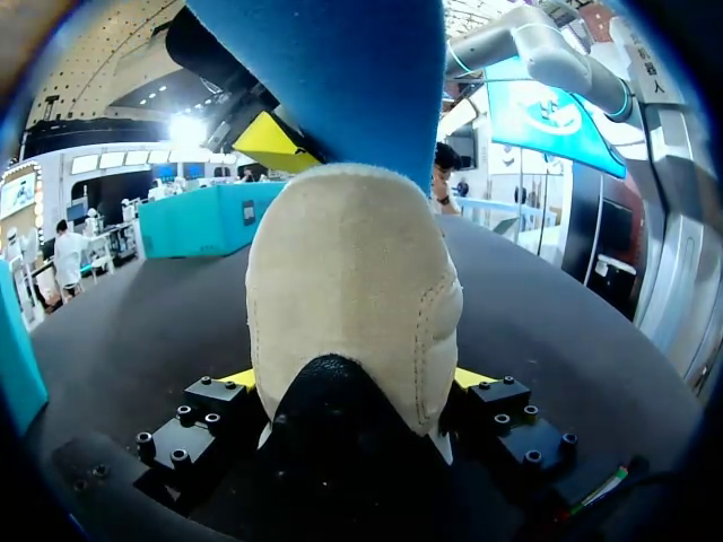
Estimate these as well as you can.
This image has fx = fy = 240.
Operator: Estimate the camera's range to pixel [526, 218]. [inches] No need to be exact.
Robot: 90 inches, roughly.
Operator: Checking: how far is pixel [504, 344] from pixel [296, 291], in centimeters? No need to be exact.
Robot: Just about 18 centimeters.
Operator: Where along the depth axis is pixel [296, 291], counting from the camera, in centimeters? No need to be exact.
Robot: It's roughly 7 centimeters from the lens.
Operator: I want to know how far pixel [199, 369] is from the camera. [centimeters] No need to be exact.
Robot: About 14 centimeters from the camera.
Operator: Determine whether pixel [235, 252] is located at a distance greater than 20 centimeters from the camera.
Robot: Yes
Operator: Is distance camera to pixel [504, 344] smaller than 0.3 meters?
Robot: Yes
